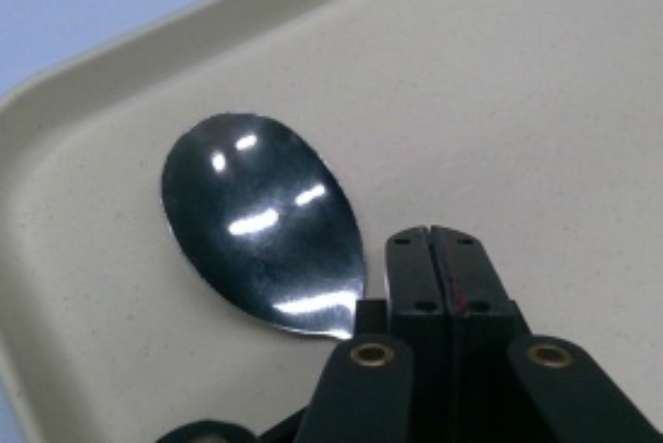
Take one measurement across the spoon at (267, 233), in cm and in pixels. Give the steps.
Actual size: about 3.4 cm
Endpoints: (206, 280), (336, 182)
Apparent size = sqrt((336 - 206)^2 + (280 - 182)^2) = 163 px
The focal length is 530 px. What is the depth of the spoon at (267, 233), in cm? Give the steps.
Distance = focal length * actual size / apparent size = 530 * 3.4 / 163 = 11.1 cm
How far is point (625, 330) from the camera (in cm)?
11.9
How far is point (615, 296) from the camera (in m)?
0.122
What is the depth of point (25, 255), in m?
0.119
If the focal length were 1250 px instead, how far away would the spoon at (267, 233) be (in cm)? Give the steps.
Distance = focal length * actual size / apparent size = 1250 * 3.4 / 163 = 26.1 cm
